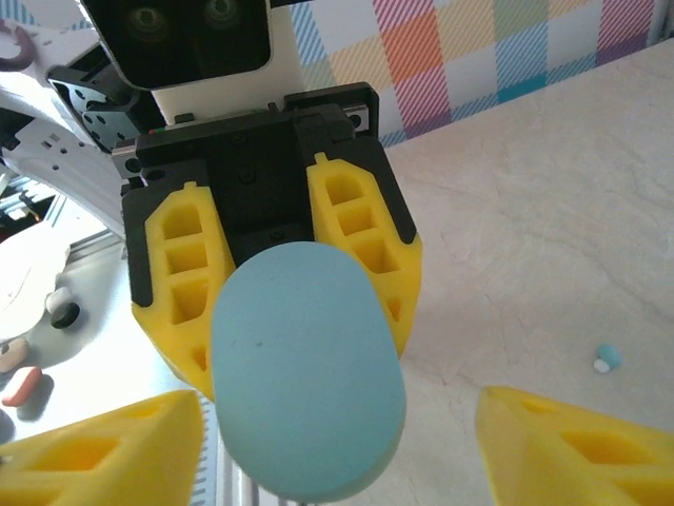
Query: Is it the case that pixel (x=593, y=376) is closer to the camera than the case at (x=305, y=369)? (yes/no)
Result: No.
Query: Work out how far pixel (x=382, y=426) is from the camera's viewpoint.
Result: Around 7.7 cm.
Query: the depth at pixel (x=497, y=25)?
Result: Around 64.8 cm.
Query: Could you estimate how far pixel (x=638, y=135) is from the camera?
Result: Around 54.0 cm.
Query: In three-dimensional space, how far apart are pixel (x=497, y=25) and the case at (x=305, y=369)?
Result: Around 73.3 cm.
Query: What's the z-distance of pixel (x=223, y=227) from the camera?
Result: Around 15.0 cm.
